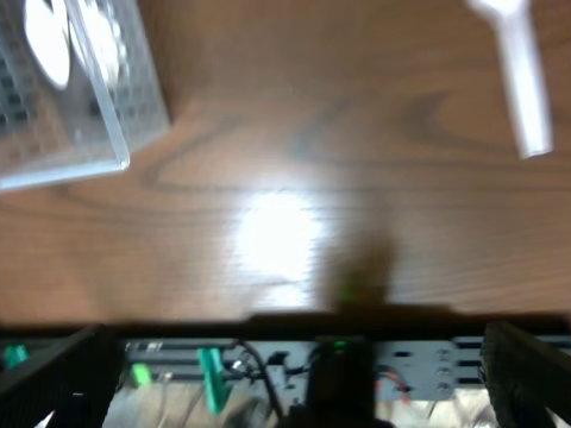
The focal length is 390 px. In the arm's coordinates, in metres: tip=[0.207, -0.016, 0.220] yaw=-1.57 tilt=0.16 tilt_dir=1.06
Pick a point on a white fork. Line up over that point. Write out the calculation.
White fork: at (525, 105)
Going straight down, the gripper lands at: (335, 157)
Error right in the image: about 0.134 m
Error up in the image: about 0.044 m
Image right, in the arm's axes = (cos(yaw), sin(yaw)) = (cos(-1.57), sin(-1.57)) = (0.001, -1.000)
Image up, in the arm's axes = (-sin(yaw), cos(yaw)) = (1.000, 0.001)
Move = error right * image right + error up * image up = 0.134 * (0.001, -1.000) + 0.044 * (1.000, 0.001) = (0.044, -0.134) m
New position = tip + move = (0.207, -0.016) + (0.044, -0.134) = (0.251, -0.150) m
Distance to move = sqrt(0.044^2 + (-0.134)^2) = 0.141 m
Lined up already (within 0.02 m)? 0.141 >= 0.02, so no
